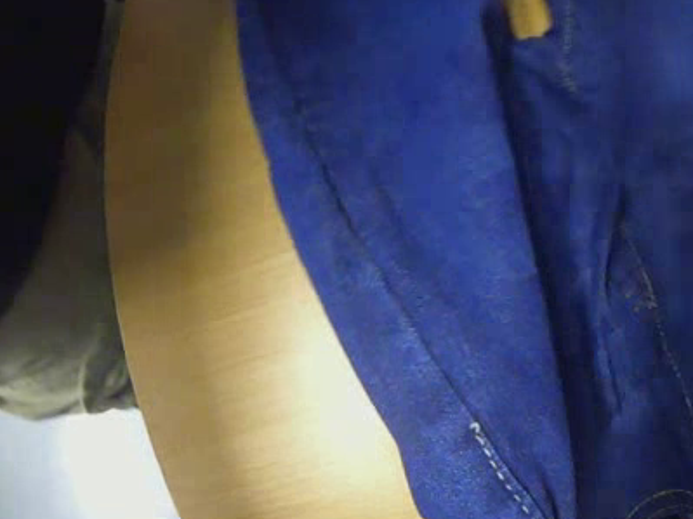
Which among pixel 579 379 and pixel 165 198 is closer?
pixel 579 379

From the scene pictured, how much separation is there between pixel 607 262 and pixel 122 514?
4.091ft

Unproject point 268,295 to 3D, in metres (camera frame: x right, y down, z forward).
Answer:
(-0.038, 0.019, 0.264)

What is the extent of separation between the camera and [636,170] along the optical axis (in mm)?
228

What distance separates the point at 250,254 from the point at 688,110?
23.2cm

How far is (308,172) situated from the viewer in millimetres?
230

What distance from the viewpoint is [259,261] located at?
26.8 centimetres

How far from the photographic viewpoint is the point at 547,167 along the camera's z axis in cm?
22.6

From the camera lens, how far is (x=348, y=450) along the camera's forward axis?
0.240m

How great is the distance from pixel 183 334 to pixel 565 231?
0.188 m

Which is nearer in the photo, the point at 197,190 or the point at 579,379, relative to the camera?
the point at 579,379

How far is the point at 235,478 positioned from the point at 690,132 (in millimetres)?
294

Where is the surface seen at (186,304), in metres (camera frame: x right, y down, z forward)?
(-0.081, 0.023, 0.270)

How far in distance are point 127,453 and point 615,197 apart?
118.2cm

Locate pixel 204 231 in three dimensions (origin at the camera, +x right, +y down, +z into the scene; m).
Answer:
(-0.074, -0.017, 0.277)

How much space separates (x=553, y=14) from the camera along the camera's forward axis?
0.257 m

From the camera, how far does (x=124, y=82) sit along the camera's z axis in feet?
1.032

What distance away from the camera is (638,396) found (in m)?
0.195

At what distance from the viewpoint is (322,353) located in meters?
0.253

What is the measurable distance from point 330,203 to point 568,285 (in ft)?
0.337
